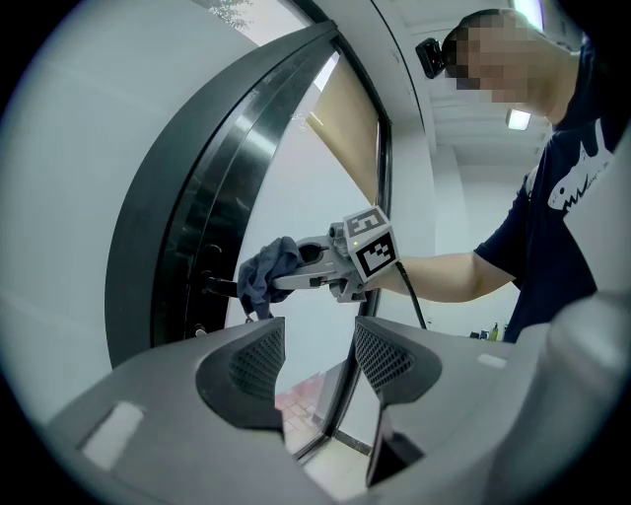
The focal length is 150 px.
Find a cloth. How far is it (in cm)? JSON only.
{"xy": [279, 258], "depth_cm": 19.3}
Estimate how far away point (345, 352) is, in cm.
66.6
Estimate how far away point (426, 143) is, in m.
0.809
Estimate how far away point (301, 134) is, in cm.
34.9
